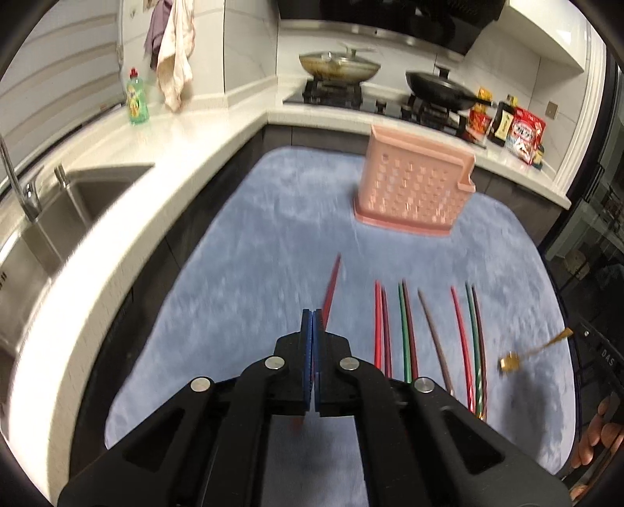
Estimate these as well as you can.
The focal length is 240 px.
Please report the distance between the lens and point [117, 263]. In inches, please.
Looks like 8.4 inches.
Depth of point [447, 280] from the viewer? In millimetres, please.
Point [447, 280] sits about 316 millimetres away.
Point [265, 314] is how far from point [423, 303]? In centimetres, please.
Looks like 20.0 centimetres.
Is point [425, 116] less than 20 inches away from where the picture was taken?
No
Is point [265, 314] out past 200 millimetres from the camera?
Yes
